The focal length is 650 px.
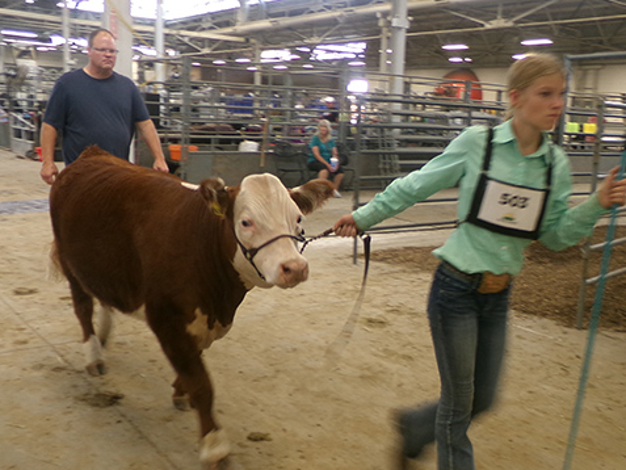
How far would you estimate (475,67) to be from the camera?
33705 mm

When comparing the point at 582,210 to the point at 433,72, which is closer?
the point at 582,210

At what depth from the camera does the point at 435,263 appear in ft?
20.7

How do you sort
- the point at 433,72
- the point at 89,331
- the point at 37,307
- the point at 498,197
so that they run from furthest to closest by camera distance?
the point at 433,72 → the point at 37,307 → the point at 89,331 → the point at 498,197

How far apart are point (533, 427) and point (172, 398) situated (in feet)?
5.69

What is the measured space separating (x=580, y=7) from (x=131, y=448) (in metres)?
22.1

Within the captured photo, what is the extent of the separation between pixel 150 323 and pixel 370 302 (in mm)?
2562

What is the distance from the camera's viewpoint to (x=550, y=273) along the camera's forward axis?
19.6ft

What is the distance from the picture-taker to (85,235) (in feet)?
10.2

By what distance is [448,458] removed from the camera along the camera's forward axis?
7.18 ft

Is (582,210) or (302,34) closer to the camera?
(582,210)

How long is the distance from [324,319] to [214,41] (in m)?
30.0

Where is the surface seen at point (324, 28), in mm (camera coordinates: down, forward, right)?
(-8555, 27506, 526)

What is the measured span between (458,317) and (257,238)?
29.8 inches

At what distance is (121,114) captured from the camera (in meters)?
4.12

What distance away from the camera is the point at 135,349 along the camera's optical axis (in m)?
3.87

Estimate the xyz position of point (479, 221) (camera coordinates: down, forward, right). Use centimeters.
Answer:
(-4, 211, 55)

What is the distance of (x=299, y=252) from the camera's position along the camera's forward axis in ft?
7.67

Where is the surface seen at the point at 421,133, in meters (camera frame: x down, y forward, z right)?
(-2.07, 13.35, 2.24)

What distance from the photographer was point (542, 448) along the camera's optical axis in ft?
9.15

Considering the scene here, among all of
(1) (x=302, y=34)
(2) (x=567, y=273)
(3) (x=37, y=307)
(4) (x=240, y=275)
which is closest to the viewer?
(4) (x=240, y=275)

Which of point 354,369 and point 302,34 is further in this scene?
point 302,34

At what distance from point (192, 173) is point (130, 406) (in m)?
7.55
